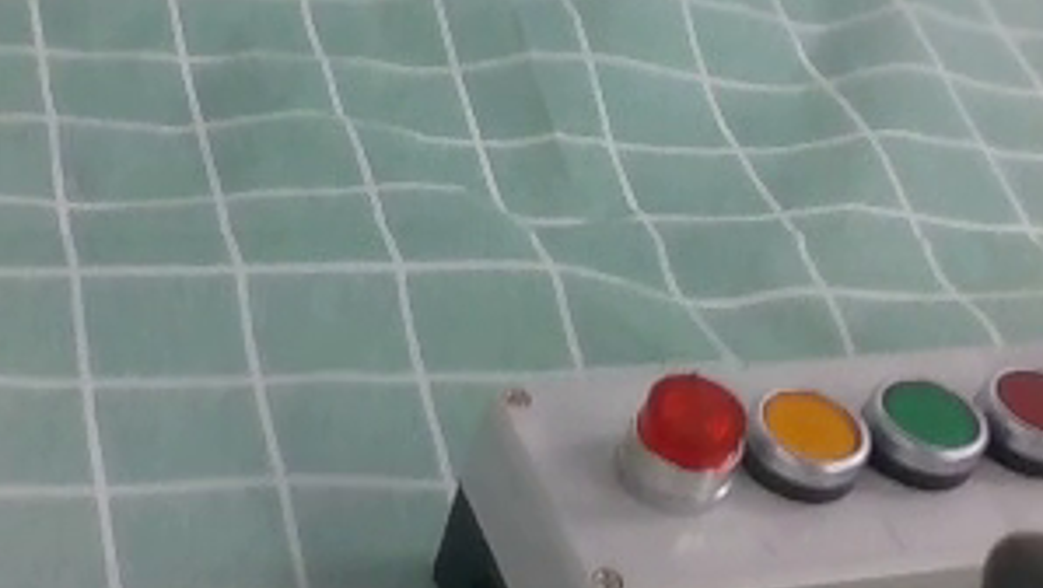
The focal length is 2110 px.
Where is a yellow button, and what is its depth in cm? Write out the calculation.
Position in the image: (803, 421)
Opposite edges: (768, 427), (859, 427)
Apparent span = 859 - 768 = 91 px
Physical span ≈ 2.3 cm
Distance = focal length * physical span / apparent span = 2110 * 2.3 / 91 = 53.3 cm
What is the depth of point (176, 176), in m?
0.652
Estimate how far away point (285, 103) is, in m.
0.688
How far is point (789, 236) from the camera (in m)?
0.681
